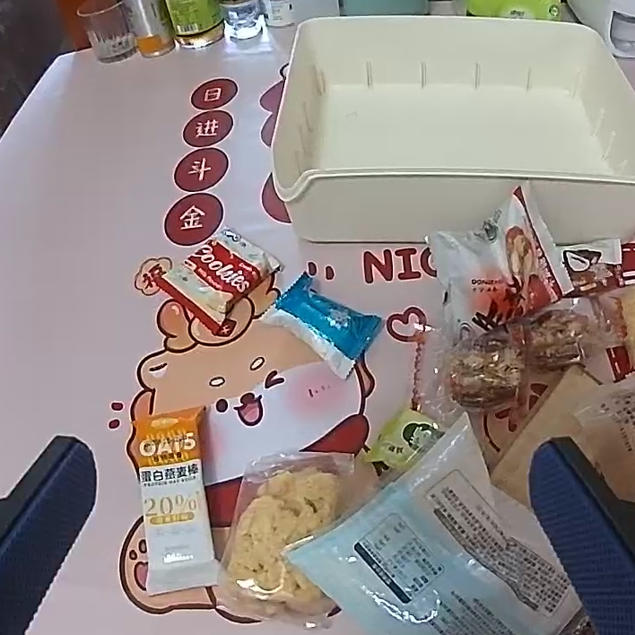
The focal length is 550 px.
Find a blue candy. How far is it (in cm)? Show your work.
Pixel: (326, 325)
Edges: (283, 292), (367, 352)
Apparent size = sqrt((367 - 283)^2 + (352 - 292)^2) = 103 px
Real size ≈ 7.4 cm
Distance = focal length * real size / apparent size = 550 * 7.4 / 103 = 39.5 cm
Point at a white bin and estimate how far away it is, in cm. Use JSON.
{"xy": [474, 199], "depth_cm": 38.2}
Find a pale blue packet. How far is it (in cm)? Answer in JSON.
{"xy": [447, 571], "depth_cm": 25.1}
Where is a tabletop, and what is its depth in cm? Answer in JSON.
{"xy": [25, 257], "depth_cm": 48.9}
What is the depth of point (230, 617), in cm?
29.0
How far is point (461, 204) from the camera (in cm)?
38.8
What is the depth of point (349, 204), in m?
0.400
